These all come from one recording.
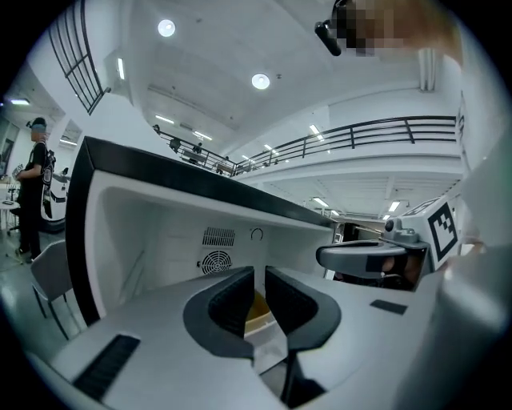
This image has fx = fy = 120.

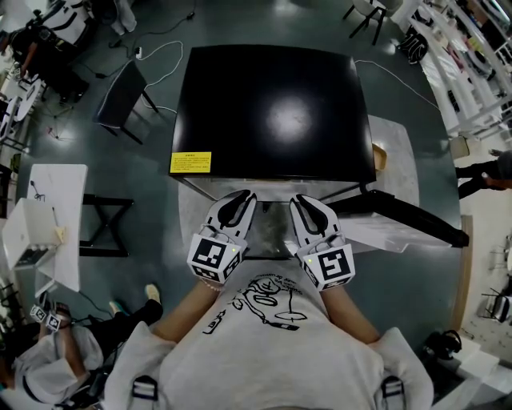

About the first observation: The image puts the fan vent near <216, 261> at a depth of 0.291 m.
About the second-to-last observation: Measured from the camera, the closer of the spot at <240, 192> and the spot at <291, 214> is the spot at <240, 192>.
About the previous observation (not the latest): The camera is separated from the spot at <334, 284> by 0.060 m.
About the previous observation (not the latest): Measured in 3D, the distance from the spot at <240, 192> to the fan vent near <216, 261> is 0.259 m.
